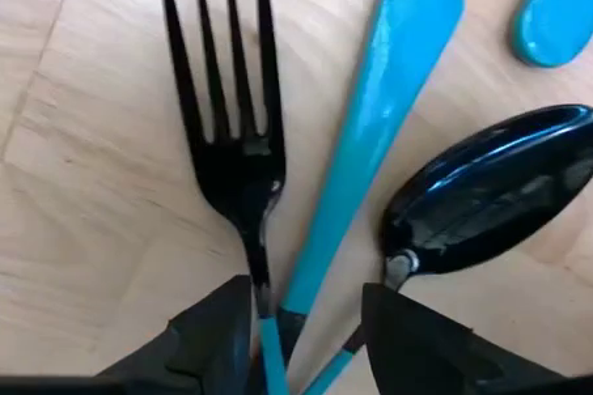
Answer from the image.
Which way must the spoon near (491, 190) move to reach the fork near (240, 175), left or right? Left.
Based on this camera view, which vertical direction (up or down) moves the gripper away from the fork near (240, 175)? Down.
